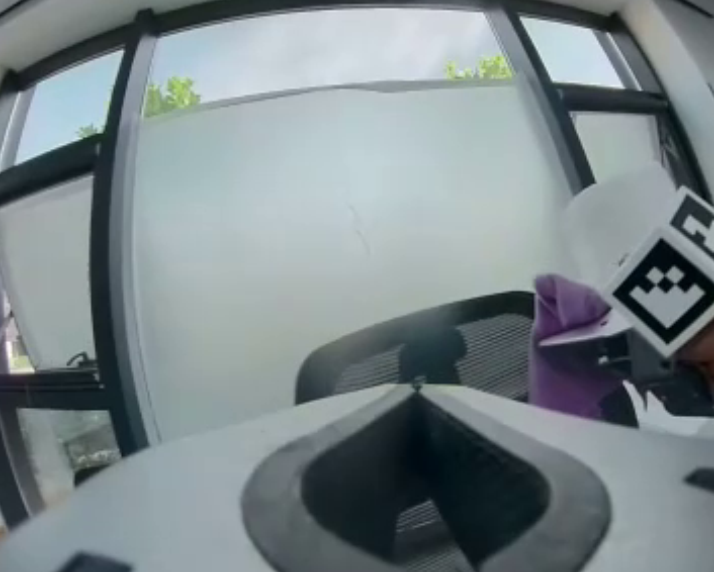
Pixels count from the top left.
- est. distance pixel 381,233 to the backrest at pixel 419,352 (centimeters): 72.4
- depth of the backrest at pixel 419,352 (centimeters): 32.5
- the cloth at pixel 573,318 camera depth (centimeters): 23.7
- camera-to-pixel 176,182 distance (centimeters): 100.6
- Euclidean the cloth at pixel 573,318–pixel 583,89 (centimeters): 143.9
- distance camera to pixel 294,93 (centimeters): 102.2
- distance from camera to pixel 516,59 (centimeters): 101.3
- deeper of pixel 397,344 and pixel 583,89: pixel 583,89
